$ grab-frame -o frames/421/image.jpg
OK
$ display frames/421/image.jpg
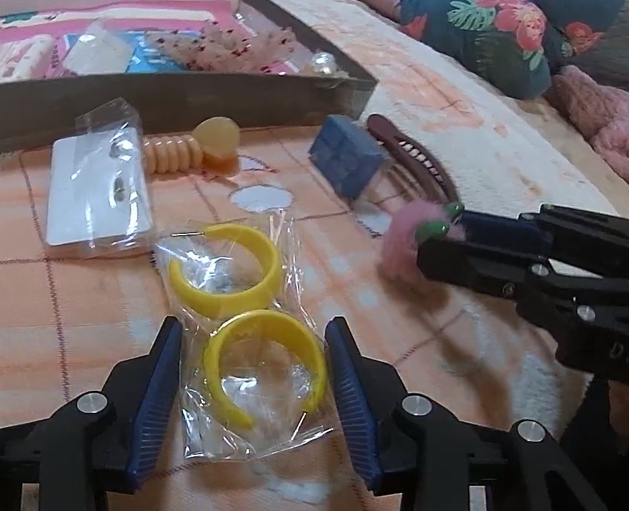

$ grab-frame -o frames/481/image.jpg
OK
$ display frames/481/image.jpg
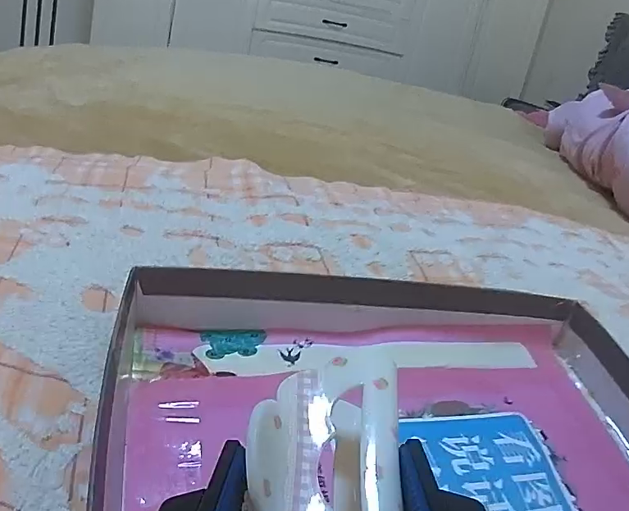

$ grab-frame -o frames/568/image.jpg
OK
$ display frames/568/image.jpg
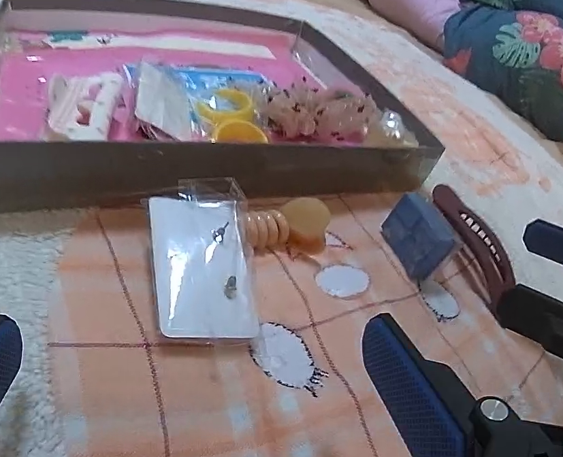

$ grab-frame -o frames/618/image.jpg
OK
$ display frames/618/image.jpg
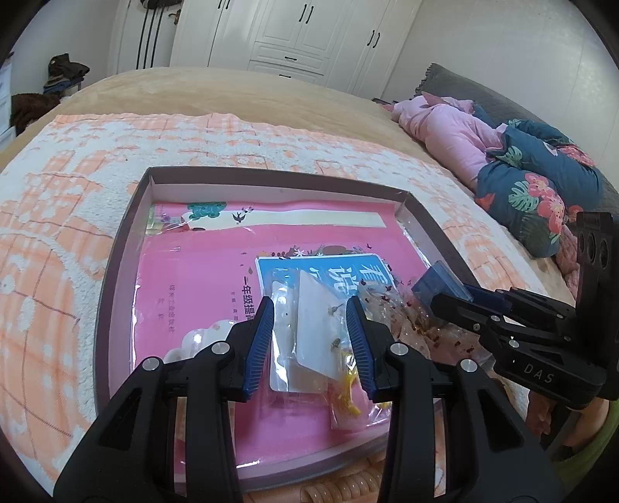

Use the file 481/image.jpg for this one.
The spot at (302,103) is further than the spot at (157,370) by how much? 26.3 inches
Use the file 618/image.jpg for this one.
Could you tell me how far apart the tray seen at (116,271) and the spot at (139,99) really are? 22.2 inches
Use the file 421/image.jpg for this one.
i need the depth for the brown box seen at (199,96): 7.7 inches
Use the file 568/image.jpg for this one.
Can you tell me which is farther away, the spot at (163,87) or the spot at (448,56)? the spot at (448,56)
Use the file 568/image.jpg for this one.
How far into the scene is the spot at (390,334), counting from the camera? 4.2 inches
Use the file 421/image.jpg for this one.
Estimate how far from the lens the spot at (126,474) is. 2.4 inches
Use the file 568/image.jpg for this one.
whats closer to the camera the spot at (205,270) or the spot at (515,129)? the spot at (205,270)
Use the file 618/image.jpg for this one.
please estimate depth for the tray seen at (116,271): 4.2 inches
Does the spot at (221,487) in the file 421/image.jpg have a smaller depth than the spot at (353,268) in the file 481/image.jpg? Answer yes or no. yes
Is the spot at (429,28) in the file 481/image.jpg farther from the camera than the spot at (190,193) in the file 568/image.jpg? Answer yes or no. yes
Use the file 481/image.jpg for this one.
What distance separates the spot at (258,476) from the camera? 4.4 inches
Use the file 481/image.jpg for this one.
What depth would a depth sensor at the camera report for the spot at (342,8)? 92.4 inches
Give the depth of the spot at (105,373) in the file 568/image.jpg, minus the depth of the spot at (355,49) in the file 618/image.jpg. -68.0 inches
